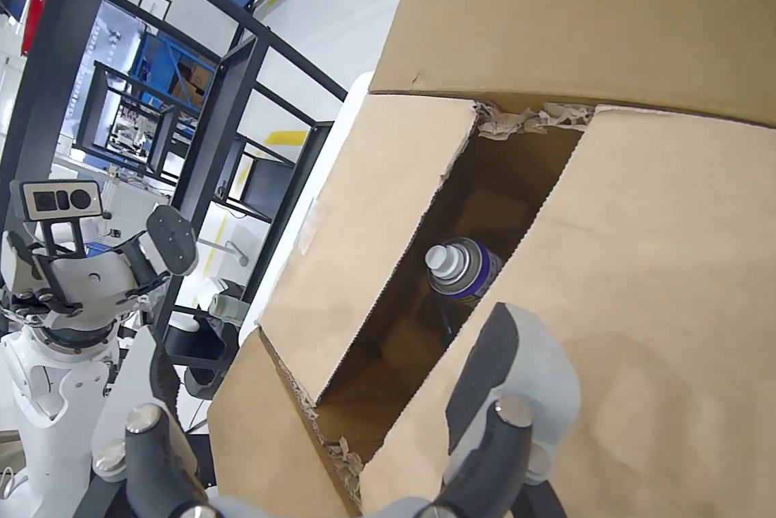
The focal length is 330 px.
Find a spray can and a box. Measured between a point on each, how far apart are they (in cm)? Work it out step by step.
Spray can: at (463, 269), depth ≈ 22.4 cm
Box: at (632, 226), depth ≈ 11.7 cm
Offset in the image plane ≈ 2.7 cm
Depth offset = 22.4 − 11.7 = 10.7 cm
Distance = √(offset in the image plane² + depth offset²) = √(2.7² + 10.7²) = 11.0 cm
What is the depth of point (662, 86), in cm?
11.4
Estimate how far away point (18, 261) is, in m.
0.199
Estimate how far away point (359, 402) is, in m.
0.281
